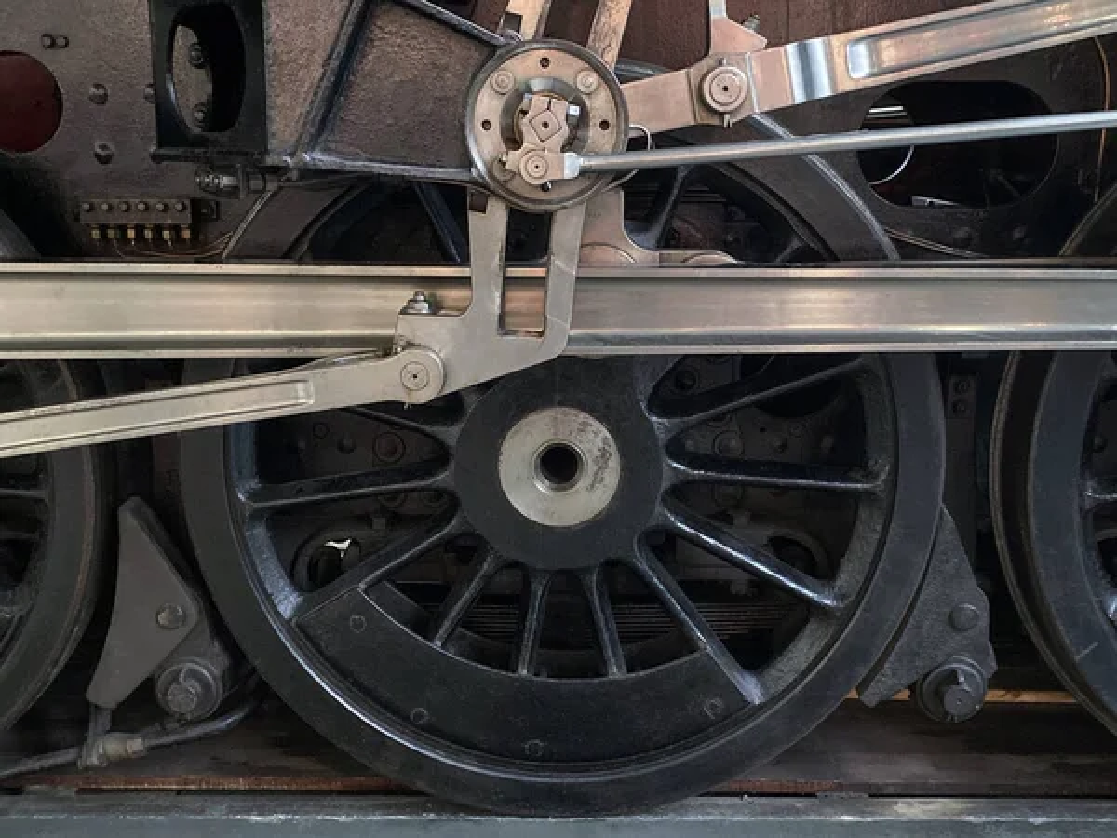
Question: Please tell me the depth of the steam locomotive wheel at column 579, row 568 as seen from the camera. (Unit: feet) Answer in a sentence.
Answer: The depth of the steam locomotive wheel at column 579, row 568 is 11.7 feet.

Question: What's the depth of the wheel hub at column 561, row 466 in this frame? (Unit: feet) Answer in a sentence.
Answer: The estimated depth of the wheel hub at column 561, row 466 from the camera is 12.0 feet.

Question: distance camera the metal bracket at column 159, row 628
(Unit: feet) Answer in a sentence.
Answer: The metal bracket at column 159, row 628 sits 11.9 feet from the camera.

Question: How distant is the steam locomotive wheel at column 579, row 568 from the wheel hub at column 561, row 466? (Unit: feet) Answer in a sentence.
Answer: The distance of the wheel hub at column 561, row 466 from the steam locomotive wheel at column 579, row 568 is about 0.8 feet.

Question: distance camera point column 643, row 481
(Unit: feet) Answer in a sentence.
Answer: Point column 643, row 481 sits 11.5 feet from the camera.

